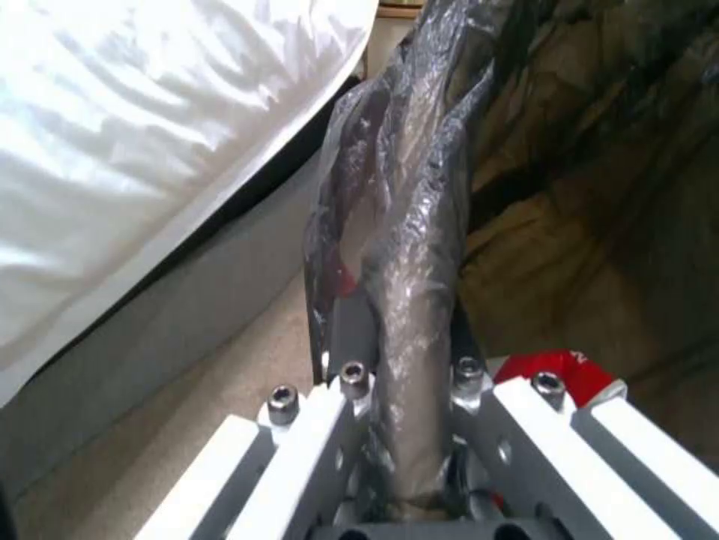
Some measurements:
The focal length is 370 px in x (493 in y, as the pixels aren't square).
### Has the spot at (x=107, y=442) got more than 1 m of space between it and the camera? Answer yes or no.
No.

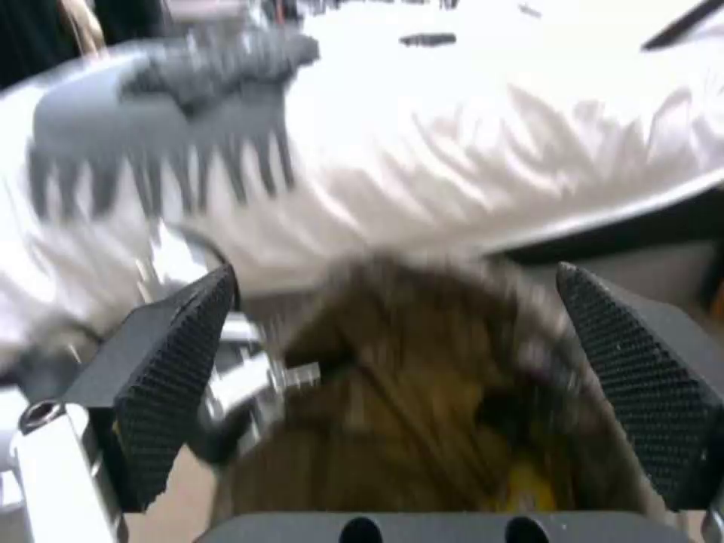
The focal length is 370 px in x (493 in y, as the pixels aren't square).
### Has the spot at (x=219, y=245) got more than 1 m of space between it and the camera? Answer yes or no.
No.

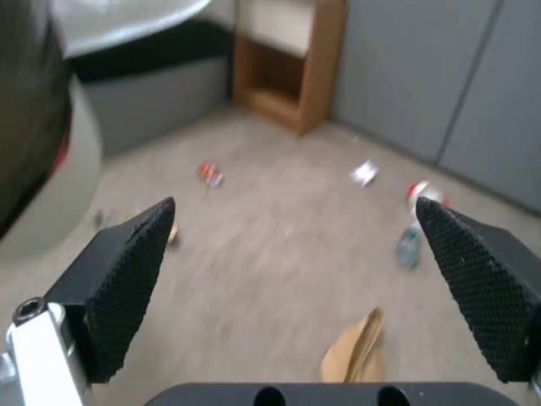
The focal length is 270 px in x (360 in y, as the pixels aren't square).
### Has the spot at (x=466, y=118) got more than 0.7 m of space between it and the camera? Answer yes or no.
Yes.

